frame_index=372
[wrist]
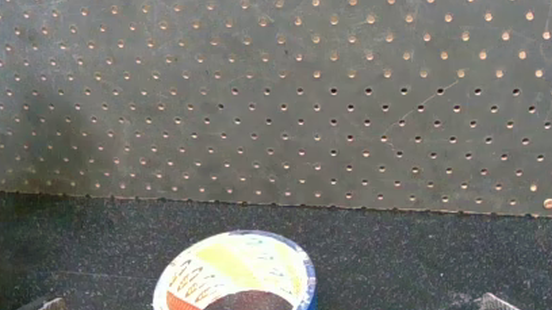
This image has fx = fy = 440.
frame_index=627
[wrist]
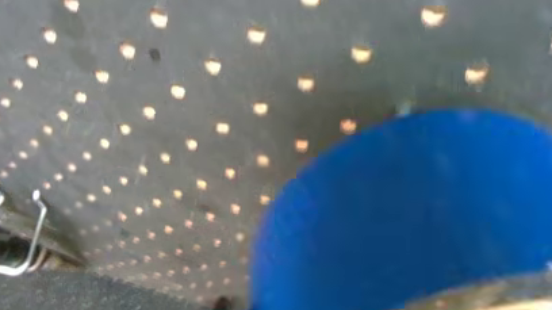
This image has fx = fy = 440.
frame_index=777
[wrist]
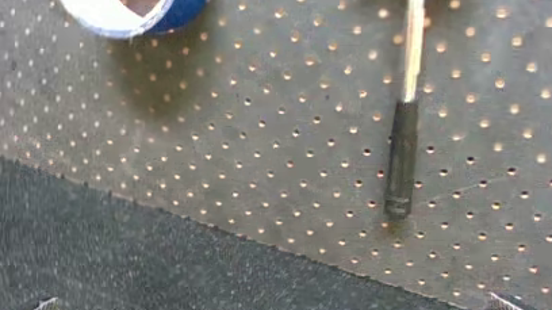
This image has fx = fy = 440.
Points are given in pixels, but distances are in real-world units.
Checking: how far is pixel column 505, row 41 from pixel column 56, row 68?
roughly 0.329 metres

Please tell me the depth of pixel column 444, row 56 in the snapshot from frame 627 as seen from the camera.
roughly 0.106 metres

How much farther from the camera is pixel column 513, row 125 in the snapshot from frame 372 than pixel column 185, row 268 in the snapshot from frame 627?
0.059 metres

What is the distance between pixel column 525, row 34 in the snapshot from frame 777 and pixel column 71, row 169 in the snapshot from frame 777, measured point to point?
roughly 0.368 metres

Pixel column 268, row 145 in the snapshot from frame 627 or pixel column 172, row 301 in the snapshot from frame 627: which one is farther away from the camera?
pixel column 172, row 301 in the snapshot from frame 627

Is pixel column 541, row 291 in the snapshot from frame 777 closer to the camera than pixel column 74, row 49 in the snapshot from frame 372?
yes

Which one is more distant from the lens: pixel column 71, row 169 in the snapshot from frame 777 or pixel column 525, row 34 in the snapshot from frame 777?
pixel column 71, row 169 in the snapshot from frame 777

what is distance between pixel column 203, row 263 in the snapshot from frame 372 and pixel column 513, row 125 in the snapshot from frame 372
roughly 0.242 metres

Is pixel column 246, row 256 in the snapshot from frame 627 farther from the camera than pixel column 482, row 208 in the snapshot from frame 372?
no

